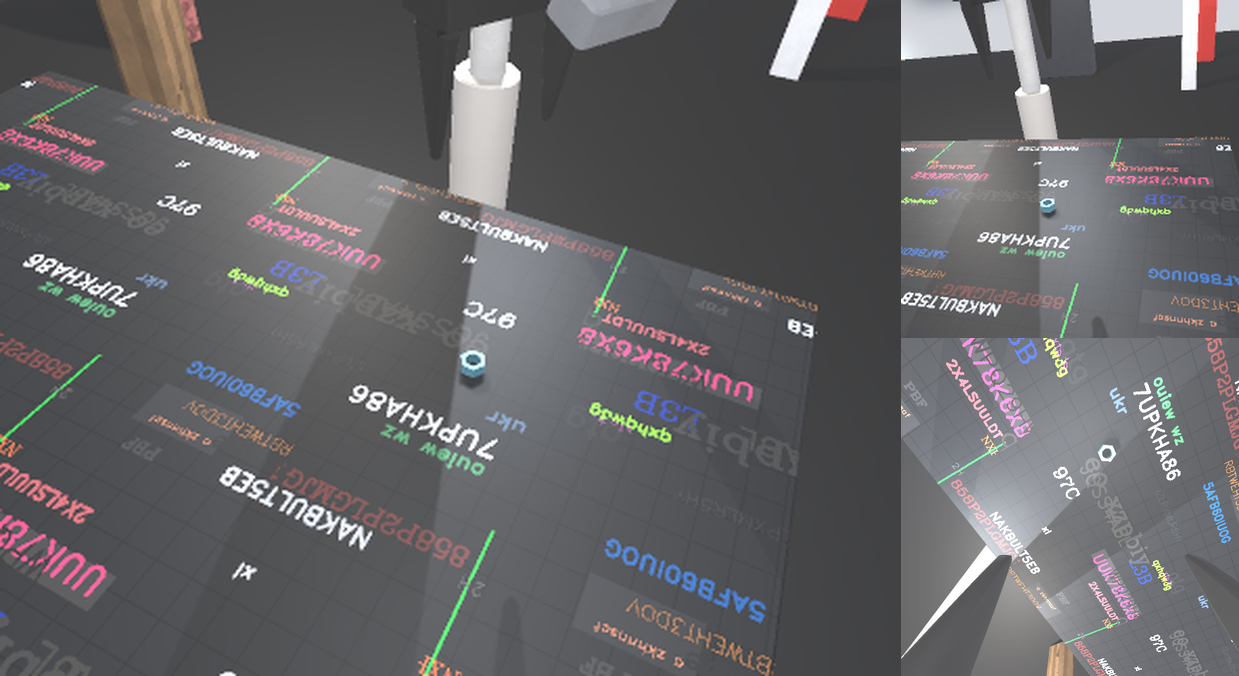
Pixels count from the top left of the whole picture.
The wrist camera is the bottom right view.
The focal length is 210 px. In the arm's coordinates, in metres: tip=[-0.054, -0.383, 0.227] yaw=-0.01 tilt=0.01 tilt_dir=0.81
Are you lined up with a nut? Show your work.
Nut: pixel (1110, 456)
Going straight down, the gripper lands at: (1083, 477)
Error right in the image: about 0.034 m
Error up in the image: about 0.027 m
Image right, in the arm's axes = (cos(yaw), sin(yaw)) = (cos(-0.01), sin(-0.01)) = (1.000, -0.010)
Image up, in the arm's axes = (-sin(yaw), cos(yaw)) = (0.010, 1.000)
Move = error right * image right + error up * image up = 0.034 * (1.000, -0.010) + 0.027 * (0.010, 1.000) = (0.034, 0.027) m
New position = tip + move = (-0.054, -0.383) + (0.034, 0.027) = (-0.020, -0.356) m
Length of the move = sqrt(0.034^2 + 0.027^2) = 0.043 m
Lined up (within 0.02 m)? 0.043 >= 0.02, so no
